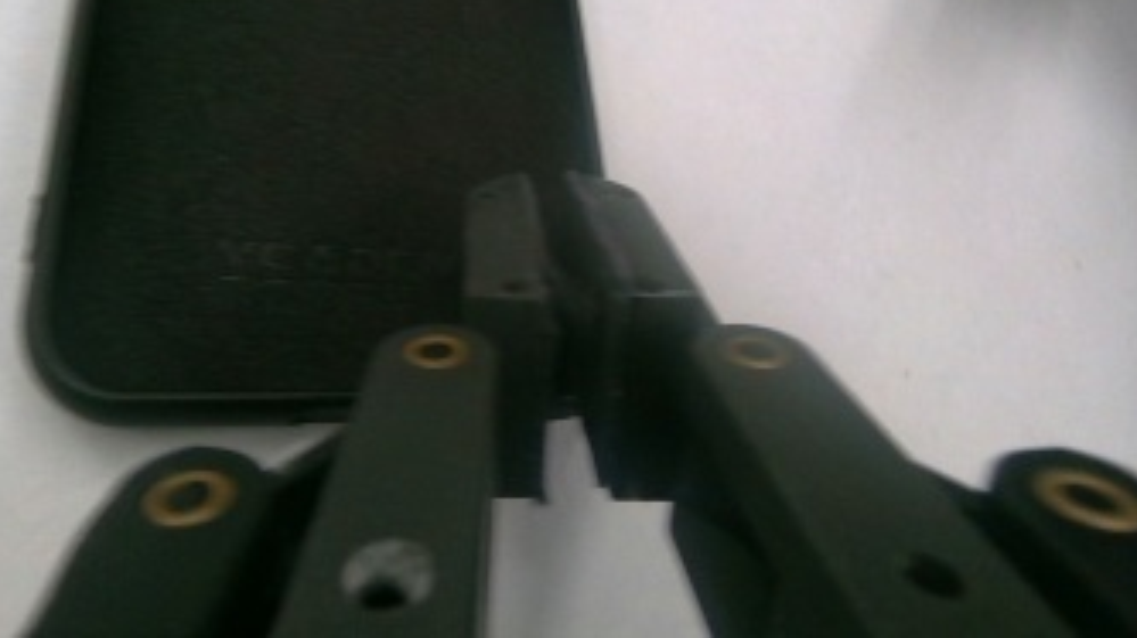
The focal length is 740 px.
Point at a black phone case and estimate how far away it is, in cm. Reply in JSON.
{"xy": [329, 66], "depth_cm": 11.8}
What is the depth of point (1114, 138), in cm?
19.4
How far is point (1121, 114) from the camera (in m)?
0.200
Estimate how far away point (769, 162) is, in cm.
14.7
